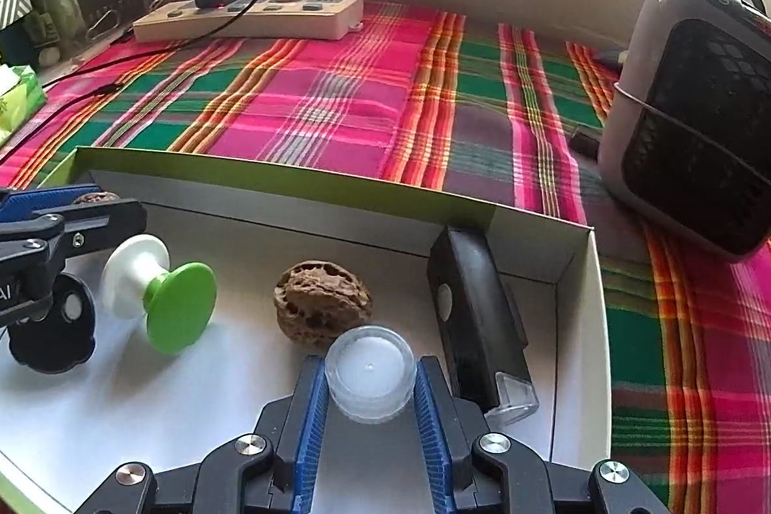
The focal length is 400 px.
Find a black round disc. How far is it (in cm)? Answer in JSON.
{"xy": [53, 343], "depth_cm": 11.4}
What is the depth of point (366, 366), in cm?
11.3
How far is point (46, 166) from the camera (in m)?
0.208
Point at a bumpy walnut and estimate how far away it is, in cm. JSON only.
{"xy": [321, 299], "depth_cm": 11.8}
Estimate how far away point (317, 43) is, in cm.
29.9
